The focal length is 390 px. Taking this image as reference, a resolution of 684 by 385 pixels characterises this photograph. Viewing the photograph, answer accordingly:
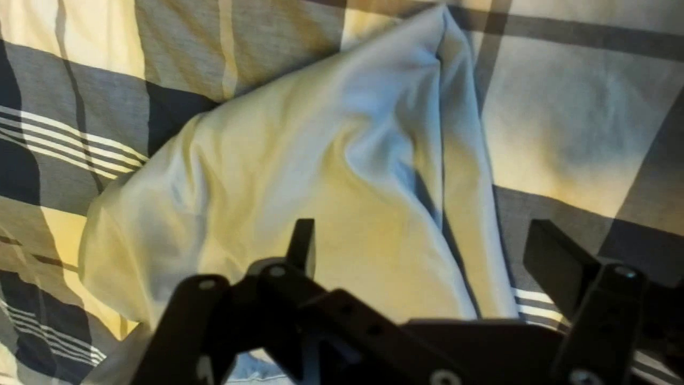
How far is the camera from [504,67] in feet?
0.611

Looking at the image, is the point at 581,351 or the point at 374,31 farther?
the point at 374,31

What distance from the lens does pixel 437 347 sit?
3.39 inches

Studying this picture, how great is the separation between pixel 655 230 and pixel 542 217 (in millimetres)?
48

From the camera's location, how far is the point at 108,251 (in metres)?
0.301

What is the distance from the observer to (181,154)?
0.253 m

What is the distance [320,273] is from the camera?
0.259 metres

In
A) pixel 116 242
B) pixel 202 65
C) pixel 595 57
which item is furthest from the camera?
pixel 116 242

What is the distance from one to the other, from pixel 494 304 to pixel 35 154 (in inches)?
16.86

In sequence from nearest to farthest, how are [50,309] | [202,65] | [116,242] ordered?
1. [202,65]
2. [116,242]
3. [50,309]

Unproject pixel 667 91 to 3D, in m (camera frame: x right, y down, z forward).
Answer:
(0.136, -0.043, 0.164)

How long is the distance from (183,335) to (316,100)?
5.19 inches

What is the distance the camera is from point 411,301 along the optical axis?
23.8 cm

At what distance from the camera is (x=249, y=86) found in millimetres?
252

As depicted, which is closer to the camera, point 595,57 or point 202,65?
point 595,57

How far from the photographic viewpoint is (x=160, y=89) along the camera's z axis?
28.5 centimetres

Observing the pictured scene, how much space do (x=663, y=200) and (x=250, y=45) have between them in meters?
0.232

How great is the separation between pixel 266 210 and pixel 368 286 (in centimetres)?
8.0

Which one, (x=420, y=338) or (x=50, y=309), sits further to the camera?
(x=50, y=309)

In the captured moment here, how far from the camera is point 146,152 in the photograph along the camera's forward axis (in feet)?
1.035

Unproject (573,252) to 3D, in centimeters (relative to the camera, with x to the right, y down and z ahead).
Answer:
(7.5, 1.9, 12.9)

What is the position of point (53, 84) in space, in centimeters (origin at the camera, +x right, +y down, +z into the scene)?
(-24.6, -9.3, 33.3)
